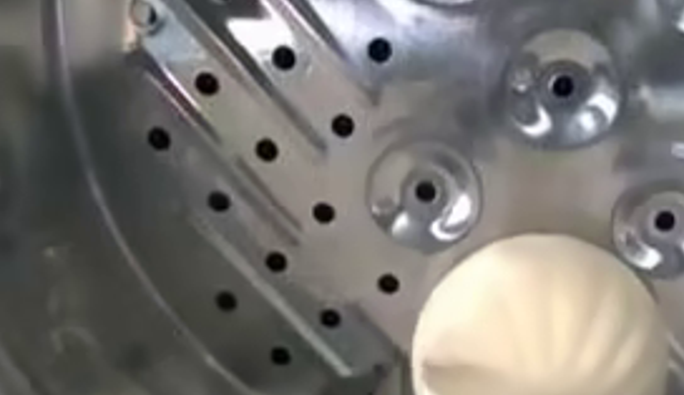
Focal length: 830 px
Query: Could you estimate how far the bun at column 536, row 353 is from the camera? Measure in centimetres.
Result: 23.5 centimetres
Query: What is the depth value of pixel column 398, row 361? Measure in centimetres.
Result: 27.8 centimetres
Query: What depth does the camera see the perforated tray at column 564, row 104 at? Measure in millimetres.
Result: 230 millimetres
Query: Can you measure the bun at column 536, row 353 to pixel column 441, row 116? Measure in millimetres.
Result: 74 millimetres
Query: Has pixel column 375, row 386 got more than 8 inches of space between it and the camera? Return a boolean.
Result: True
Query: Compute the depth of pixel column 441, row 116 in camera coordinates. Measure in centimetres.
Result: 23.9 centimetres
